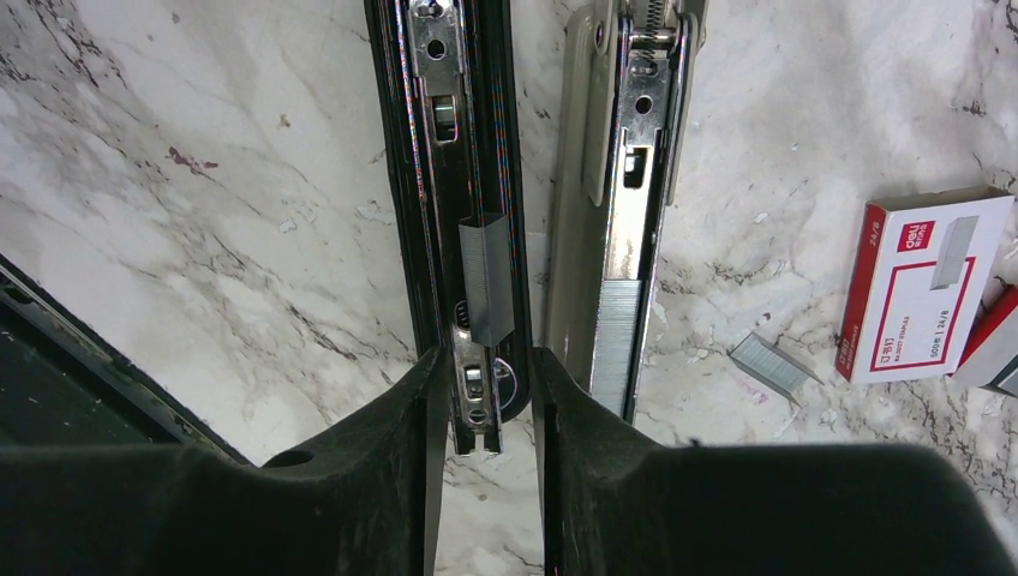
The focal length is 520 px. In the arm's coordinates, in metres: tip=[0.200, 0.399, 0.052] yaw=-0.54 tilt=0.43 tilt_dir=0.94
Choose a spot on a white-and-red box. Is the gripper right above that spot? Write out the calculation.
White-and-red box: at (930, 233)
Where the gripper would land: (493, 349)
Error right in the image ≈ 0.141 m
Error up in the image ≈ 0.026 m
Image right, in the arm's axes = (cos(yaw), sin(yaw)) = (cos(-0.54), sin(-0.54)) = (0.858, -0.514)
Image up, in the arm's axes = (-sin(yaw), cos(yaw)) = (0.514, 0.858)
Move = error right · image right + error up · image up = 0.141 · (0.858, -0.514) + 0.026 · (0.514, 0.858) = (0.134, -0.050) m
New position = tip + move = (0.200, 0.399) + (0.134, -0.050) = (0.334, 0.349) m
Distance to move = √(0.134² + (-0.050)²) = 0.143 m
Lined up (within 0.02 m)? 0.143 ≥ 0.02, so no
